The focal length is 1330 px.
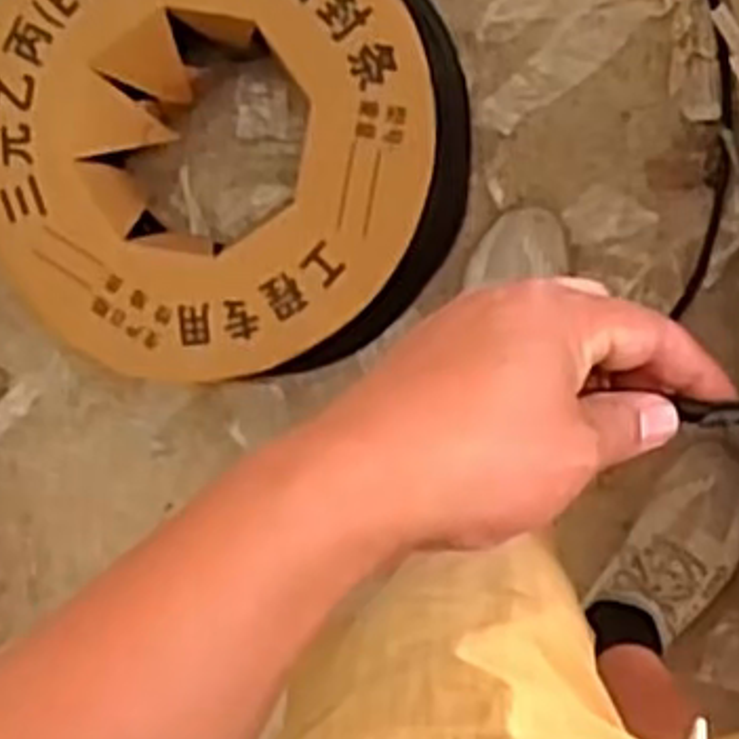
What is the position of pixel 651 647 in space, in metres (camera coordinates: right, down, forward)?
(0.257, 0.253, 1.194)

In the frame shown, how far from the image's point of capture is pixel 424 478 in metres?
0.400

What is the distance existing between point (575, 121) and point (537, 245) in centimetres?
14.1

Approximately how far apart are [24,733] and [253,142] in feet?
3.643

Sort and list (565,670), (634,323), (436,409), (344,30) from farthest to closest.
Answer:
(344,30) → (565,670) → (634,323) → (436,409)

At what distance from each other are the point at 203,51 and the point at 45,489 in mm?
499

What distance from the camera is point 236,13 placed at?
1.263 m

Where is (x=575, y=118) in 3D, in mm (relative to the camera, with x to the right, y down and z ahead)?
(206, -250, 1317)

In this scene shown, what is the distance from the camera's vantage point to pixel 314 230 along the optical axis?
124.5cm

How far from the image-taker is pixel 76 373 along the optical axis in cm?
144.6

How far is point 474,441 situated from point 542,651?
300 millimetres

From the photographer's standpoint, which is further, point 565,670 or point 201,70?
point 201,70

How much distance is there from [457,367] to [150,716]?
13.8 centimetres

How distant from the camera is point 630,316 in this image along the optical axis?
457 mm

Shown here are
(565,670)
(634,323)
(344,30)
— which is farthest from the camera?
(344,30)

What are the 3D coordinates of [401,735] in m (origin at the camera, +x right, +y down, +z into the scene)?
(0.014, 0.162, 0.588)

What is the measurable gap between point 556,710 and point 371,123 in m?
0.718

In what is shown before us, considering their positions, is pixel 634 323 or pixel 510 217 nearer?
pixel 634 323

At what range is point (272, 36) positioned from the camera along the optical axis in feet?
4.106

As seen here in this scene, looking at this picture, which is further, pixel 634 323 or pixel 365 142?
pixel 365 142

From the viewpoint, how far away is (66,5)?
1.283 metres

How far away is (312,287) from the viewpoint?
124.7 cm

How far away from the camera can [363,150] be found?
4.046ft
